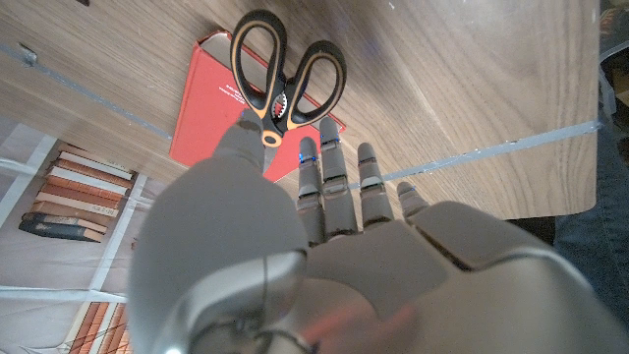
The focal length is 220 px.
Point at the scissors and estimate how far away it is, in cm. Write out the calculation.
Position in the image: (271, 103)
Endpoints: (240, 89), (336, 47)
Span in pixels = sqrt((336 - 240)**2 + (89 - 47)**2) = 105 px
True span ~ 8.6 cm
Distance = focal length * true span / span in pixels = 220 * 8.6 / 105 = 18.0 cm
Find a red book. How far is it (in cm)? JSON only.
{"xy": [212, 103], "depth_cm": 23.8}
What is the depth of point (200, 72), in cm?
20.8
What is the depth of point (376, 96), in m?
0.228
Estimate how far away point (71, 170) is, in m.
0.474
